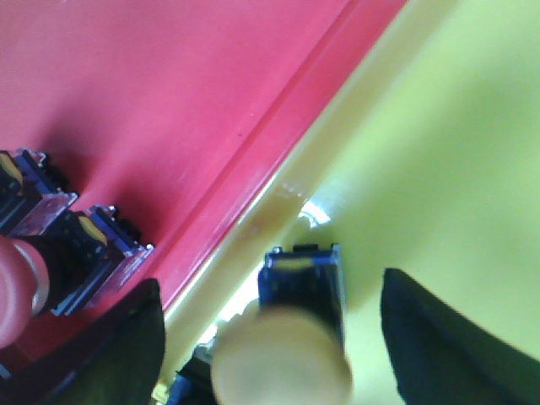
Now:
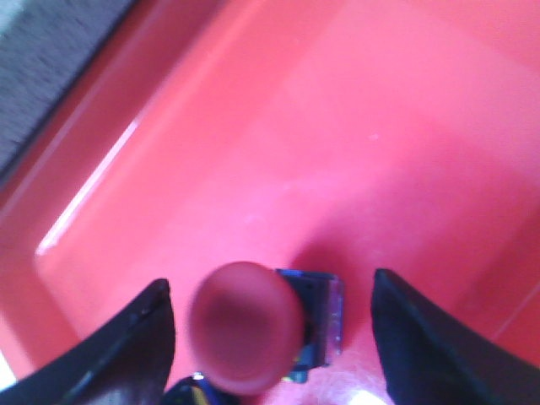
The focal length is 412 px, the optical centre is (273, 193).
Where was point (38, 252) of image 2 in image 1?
out of view
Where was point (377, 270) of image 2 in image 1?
on the gripper
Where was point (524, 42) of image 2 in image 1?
out of view
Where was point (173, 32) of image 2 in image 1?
out of view
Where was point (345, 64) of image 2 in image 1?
out of view
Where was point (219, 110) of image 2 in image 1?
out of view
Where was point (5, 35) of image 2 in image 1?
out of view
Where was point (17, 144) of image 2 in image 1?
out of view
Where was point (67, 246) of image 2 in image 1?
out of view
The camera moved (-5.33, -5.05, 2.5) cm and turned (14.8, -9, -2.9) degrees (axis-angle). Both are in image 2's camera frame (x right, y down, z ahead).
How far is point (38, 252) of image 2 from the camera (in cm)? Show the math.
Match in image 1: out of view, so can't triangulate
Estimated depth: about 24.5 cm
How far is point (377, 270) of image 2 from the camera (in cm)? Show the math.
Match in image 1: it moves with the camera, so can't triangulate
Estimated depth: about 11.6 cm
